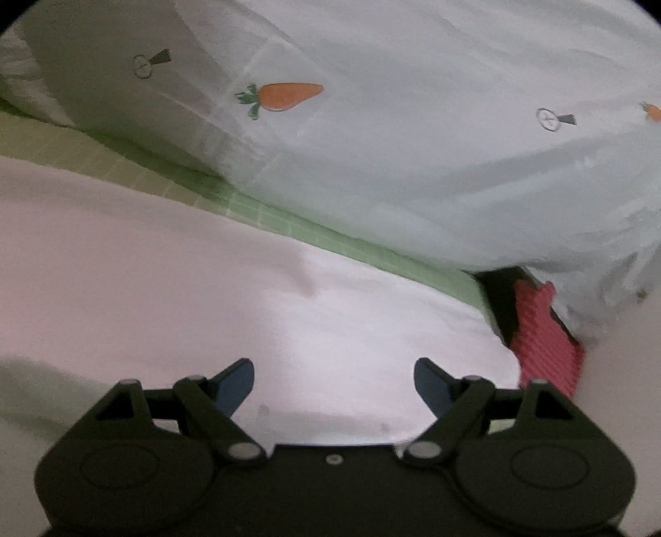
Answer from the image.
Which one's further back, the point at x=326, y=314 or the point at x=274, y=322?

the point at x=326, y=314

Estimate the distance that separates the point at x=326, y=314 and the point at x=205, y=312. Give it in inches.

4.9 in

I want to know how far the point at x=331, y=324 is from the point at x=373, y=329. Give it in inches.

2.2 in

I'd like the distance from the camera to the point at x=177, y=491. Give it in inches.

1.6 in

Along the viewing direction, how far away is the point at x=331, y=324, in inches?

12.2 in

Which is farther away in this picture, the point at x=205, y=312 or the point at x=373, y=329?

the point at x=373, y=329

